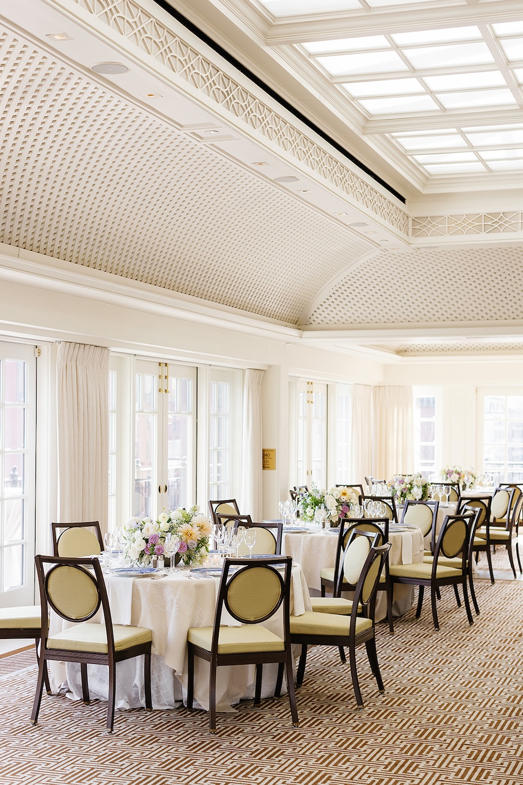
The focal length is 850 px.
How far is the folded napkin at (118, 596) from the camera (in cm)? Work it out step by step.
Opposite edges: (118, 574), (115, 623)
Physical span ≈ 30.7 cm
Span in the image = sqrt((118 - 115)^2 + (623 - 574)^2) = 49 px
Distance = focal length * physical span / span in the image = 850 * 30.7 / 49 = 532.6 cm
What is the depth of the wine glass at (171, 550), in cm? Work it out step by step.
Opposite edges: (177, 535), (170, 571)
Physical span ≈ 24.4 cm
Span in the image = sqrt((177 - 170)^2 + (571 - 535)^2) = 37 px
Distance = focal length * physical span / span in the image = 850 * 24.4 / 37 = 560.5 cm
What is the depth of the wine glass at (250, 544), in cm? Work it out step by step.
Opposite edges: (252, 528), (250, 558)
Physical span ≈ 20.6 cm
Span in the image = sqrt((252 - 250)^2 + (558 - 528)^2) = 30 px
Distance = focal length * physical span / span in the image = 850 * 20.6 / 30 = 583.7 cm
